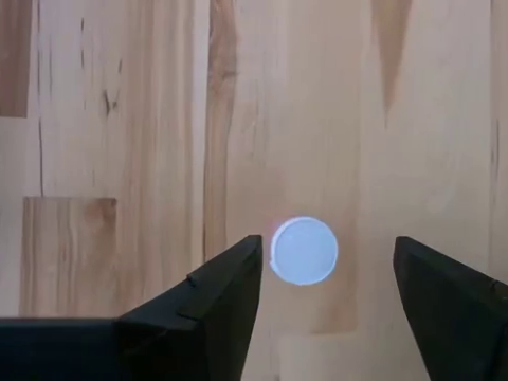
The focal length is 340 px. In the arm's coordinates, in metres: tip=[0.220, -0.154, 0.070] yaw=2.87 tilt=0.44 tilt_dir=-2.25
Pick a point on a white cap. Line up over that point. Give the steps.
White cap: pixel (305, 248)
Spot straight below the gripper: (317, 245)
Error right in the image ≈ -0.005 m
Error up in the image ≈ -0.001 m
Image right, in the arm's axes = (cos(yaw), sin(yaw)) = (cos(2.87), sin(2.87)) = (-0.963, 0.268)
Image up, in the arm's axes = (-sin(yaw), cos(yaw)) = (-0.268, -0.963)
Move = error right × image right + error up × image up = -0.005 × (-0.963, 0.268) + (-0.001) × (-0.268, -0.963) = (0.005, 0.000) m
Goal = tip + move = (0.220, -0.154) + (0.005, 0.000) = (0.225, -0.154) m
Length of the move = √(0.005² + 0.000²) = 0.005 m
Already lined up (within 0.02 m)? 0.005 < 0.02, so yes
